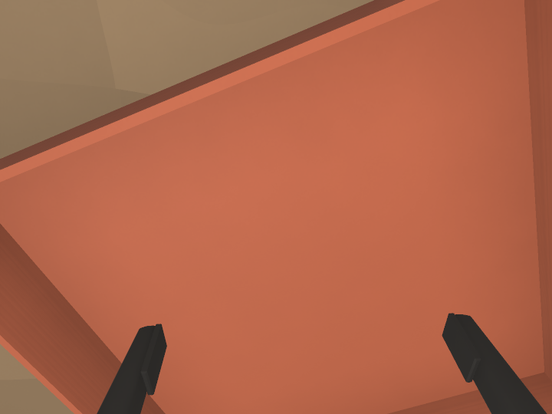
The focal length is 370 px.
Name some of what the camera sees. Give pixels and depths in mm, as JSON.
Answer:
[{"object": "tray", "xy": [300, 221], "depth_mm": 135}]

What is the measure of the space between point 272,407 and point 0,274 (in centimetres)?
13.4

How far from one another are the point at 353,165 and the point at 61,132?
97 mm

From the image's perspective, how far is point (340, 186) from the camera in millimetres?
129

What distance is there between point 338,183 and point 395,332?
79mm

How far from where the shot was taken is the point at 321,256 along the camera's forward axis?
0.14 metres

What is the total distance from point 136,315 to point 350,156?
0.11 meters

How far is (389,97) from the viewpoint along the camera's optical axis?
115 mm

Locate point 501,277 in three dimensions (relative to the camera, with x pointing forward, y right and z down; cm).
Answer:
(15.1, 9.2, 2.9)

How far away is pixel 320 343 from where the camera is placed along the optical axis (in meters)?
0.17

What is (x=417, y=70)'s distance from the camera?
0.11m

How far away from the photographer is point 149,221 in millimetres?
133

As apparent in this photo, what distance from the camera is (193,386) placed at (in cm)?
17.5

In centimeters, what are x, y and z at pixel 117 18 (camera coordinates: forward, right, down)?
(10.5, -4.5, -5.4)

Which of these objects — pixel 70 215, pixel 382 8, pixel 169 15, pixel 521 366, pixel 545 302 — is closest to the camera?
pixel 382 8

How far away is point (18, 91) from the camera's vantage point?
0.371 ft

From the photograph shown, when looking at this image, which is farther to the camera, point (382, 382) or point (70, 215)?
point (382, 382)

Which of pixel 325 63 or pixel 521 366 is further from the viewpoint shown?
pixel 521 366
